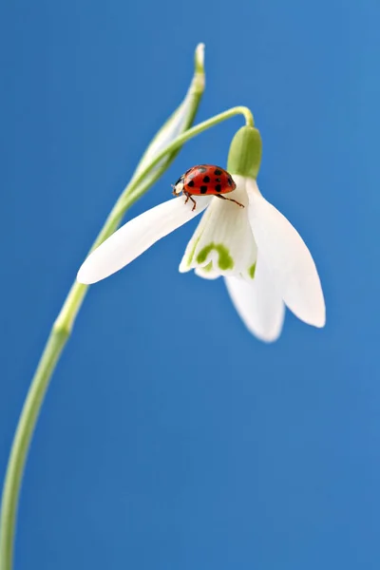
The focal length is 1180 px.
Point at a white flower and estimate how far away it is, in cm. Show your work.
Position in the image: (229, 255)
Edges: (123, 226), (318, 281)
Span in the image = sqrt((318 - 123)^2 + (281 - 226)^2) = 203 px
True span ≈ 2.5 cm
Depth = focal length * true span / span in the image = 1180 * 2.5 / 203 = 14.5 cm
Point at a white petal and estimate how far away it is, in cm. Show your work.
Position in the image: (287, 258)
Edges: (249, 179), (319, 325)
Span in the image = sqrt((319 - 249)^2 + (325 - 179)^2) = 162 px
True span ≈ 1.9 cm
Depth = focal length * true span / span in the image = 1180 * 1.9 / 162 = 13.8 cm
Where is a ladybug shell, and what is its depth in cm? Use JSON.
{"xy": [207, 180], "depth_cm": 13.9}
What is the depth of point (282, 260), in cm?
14.0
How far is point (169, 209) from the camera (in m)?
0.140
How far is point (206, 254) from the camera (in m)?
0.147
